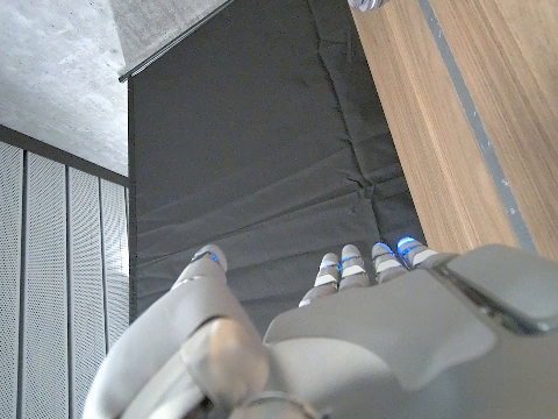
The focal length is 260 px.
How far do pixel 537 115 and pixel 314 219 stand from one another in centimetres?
49.0

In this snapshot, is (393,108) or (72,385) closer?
(393,108)

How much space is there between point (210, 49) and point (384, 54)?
698mm

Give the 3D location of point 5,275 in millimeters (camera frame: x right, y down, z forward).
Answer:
(-1196, 266, 1126)

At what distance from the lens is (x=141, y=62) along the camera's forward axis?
1.089 metres

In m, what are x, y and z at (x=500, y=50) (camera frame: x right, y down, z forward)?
(0.162, -0.106, 0.192)

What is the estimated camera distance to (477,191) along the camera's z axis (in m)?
0.263

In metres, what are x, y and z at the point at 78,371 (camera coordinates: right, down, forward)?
(-1.017, 0.759, 1.281)

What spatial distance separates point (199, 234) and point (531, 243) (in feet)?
2.397

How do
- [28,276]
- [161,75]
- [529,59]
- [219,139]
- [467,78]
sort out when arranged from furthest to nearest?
1. [28,276]
2. [161,75]
3. [219,139]
4. [467,78]
5. [529,59]

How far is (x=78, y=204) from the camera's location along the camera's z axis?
4.996 feet

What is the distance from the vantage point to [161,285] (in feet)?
2.596

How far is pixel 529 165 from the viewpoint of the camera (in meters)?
0.187

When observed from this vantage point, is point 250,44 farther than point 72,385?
No

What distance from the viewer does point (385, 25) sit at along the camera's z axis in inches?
16.26

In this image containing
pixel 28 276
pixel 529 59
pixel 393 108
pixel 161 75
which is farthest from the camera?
pixel 28 276

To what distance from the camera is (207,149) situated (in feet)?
2.770

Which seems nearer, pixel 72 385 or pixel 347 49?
pixel 347 49

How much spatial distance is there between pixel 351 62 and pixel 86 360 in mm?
1742

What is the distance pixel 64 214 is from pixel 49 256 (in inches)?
9.14

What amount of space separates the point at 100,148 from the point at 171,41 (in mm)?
866

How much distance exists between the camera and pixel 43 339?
1.189 meters

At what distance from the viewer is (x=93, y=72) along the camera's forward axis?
111.3 centimetres
